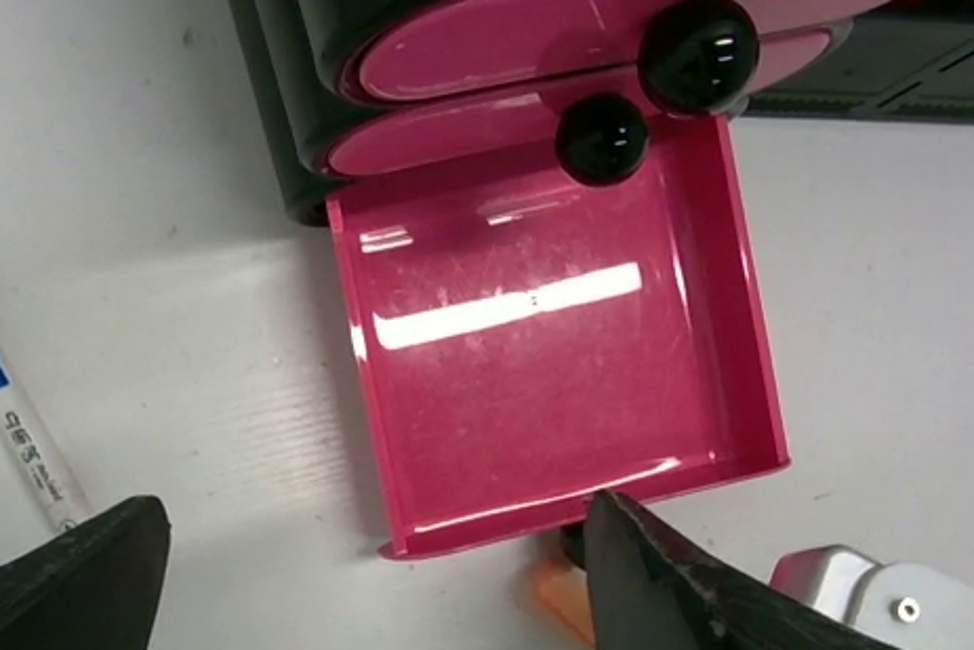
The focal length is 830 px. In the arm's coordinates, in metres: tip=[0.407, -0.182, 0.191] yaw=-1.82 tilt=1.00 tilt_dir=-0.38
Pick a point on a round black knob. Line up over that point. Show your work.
Round black knob: pixel (701, 49)
Going straight down, the gripper lands at: (290, 510)
Offset right in the picture: about 0.091 m
Offset up in the picture: about 0.115 m
Picture right, in the arm's axes = (cos(yaw), sin(yaw)) = (cos(-1.82), sin(-1.82)) = (-0.247, -0.969)
Picture up, in the arm's axes = (-sin(yaw), cos(yaw)) = (0.969, -0.247)
Move = offset right * picture right + offset up * picture up = 0.091 * (-0.247, -0.969) + 0.115 * (0.969, -0.247) = (0.089, -0.117) m
New position = tip + move = (0.407, -0.182) + (0.089, -0.117) = (0.496, -0.299) m
Length of the move = sqrt(0.089^2 + (-0.117)^2) = 0.147 m
Already lined up (within 0.02 m)? 0.147 >= 0.02, so no
